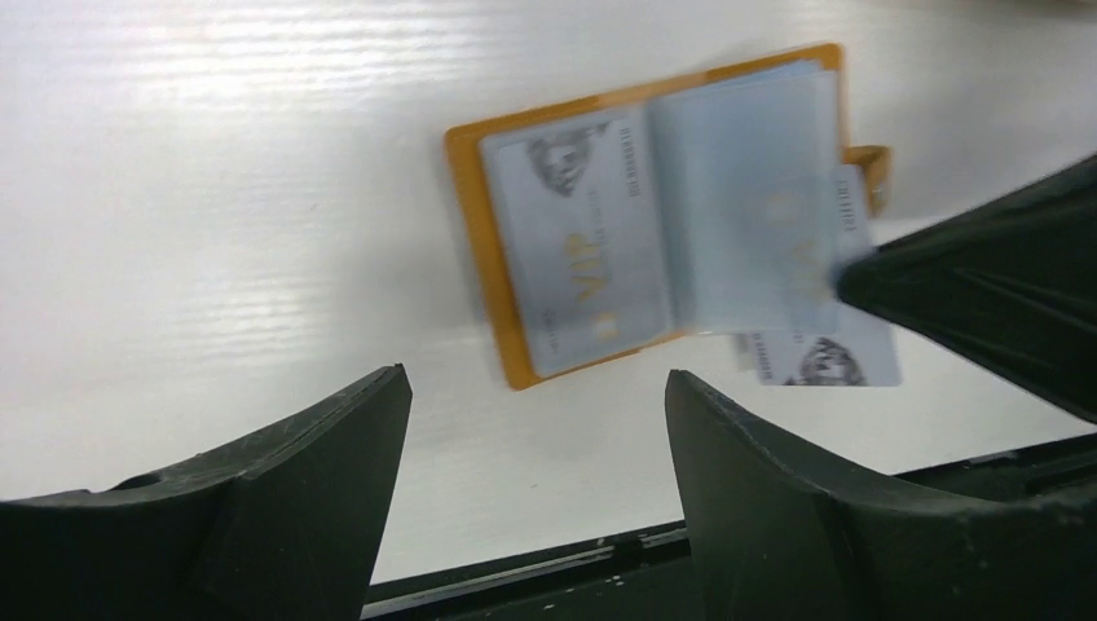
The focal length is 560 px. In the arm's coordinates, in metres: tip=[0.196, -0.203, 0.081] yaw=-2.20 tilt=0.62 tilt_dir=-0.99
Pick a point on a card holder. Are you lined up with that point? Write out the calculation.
Card holder: pixel (646, 193)
Where the gripper would land if it went straight down: (500, 302)
Error right in the picture ≈ 0.057 m
Error up in the picture ≈ 0.040 m
Picture right, in the arm's axes = (cos(yaw), sin(yaw)) = (cos(-2.20), sin(-2.20)) = (-0.589, -0.808)
Picture up, in the arm's axes = (-sin(yaw), cos(yaw)) = (0.808, -0.589)
Move = error right × picture right + error up × picture up = 0.057 × (-0.589, -0.808) + 0.040 × (0.808, -0.589) = (-0.001, -0.070) m
Target = tip + move = (0.196, -0.203) + (-0.001, -0.070) = (0.195, -0.273) m
Length of the move = √((-0.001)² + (-0.070)²) = 0.070 m
Lined up (within 0.02 m)? 0.070 ≥ 0.02, so no
